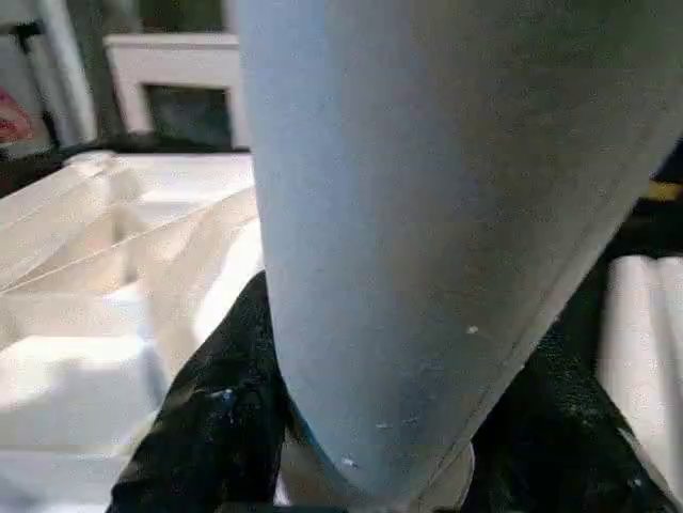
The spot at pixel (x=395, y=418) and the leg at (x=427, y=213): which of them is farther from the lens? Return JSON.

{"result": "spot at pixel (x=395, y=418)"}

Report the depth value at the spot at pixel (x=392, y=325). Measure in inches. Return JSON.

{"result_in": 2}

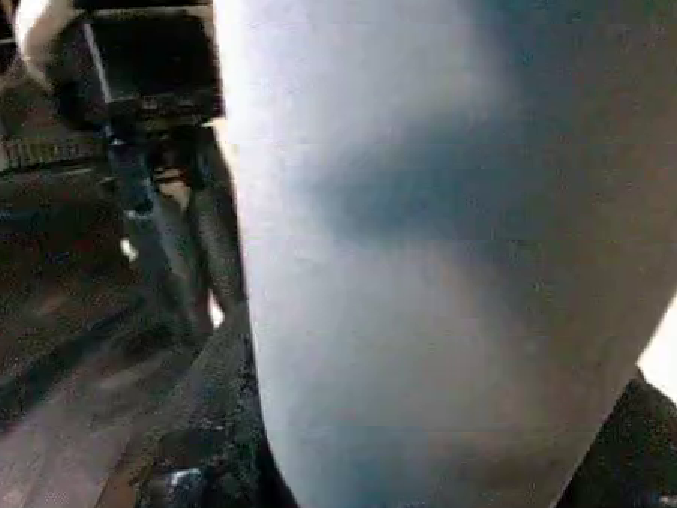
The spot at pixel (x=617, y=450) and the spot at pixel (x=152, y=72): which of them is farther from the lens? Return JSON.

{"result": "spot at pixel (x=152, y=72)"}

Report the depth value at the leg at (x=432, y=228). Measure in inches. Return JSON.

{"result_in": 2}

